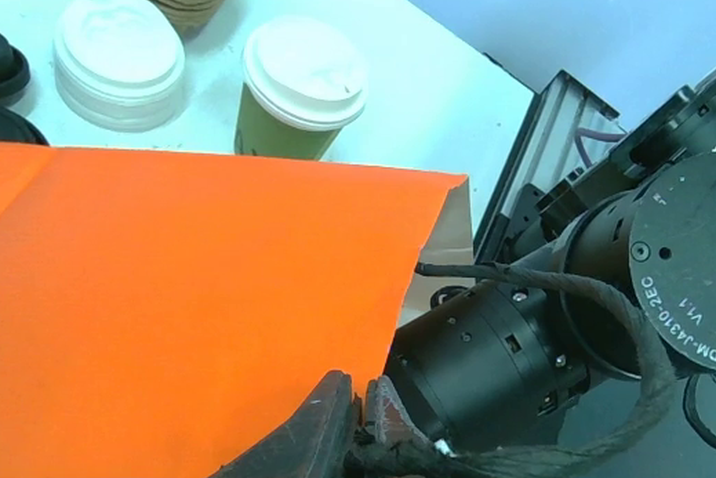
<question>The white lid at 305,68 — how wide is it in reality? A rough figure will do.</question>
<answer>Maybe 8 cm.</answer>
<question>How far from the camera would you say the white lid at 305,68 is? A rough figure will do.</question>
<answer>Looks like 40 cm.</answer>
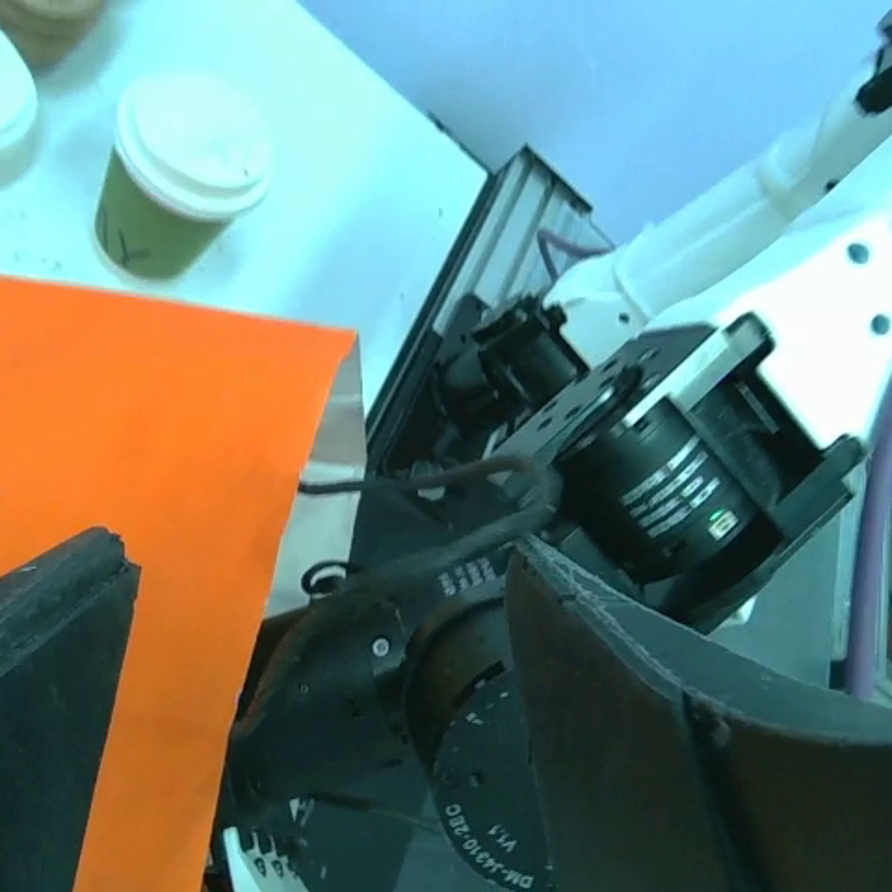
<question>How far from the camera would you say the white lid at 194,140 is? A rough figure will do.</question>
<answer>Looks like 42 cm.</answer>
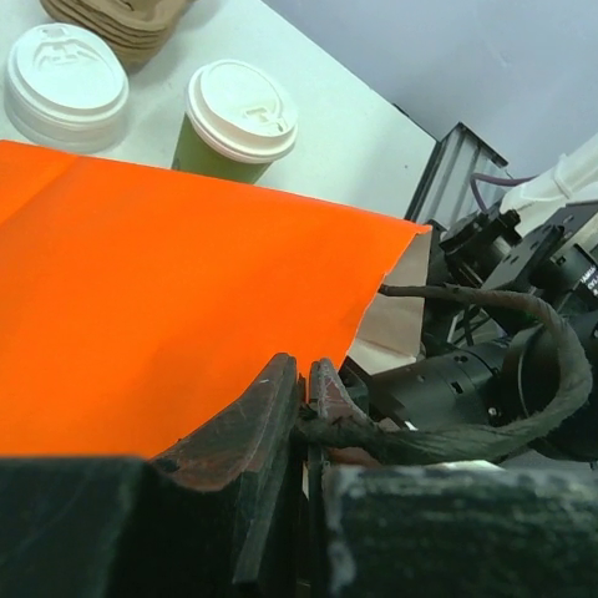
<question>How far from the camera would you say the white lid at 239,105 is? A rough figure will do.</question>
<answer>Looks like 40 cm.</answer>
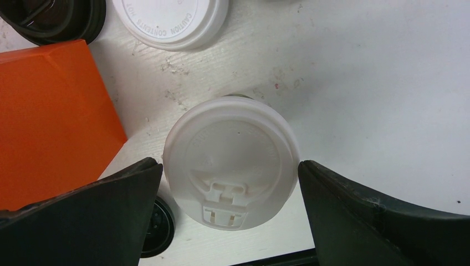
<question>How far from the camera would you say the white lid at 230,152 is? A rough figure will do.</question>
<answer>Looks like 14 cm.</answer>
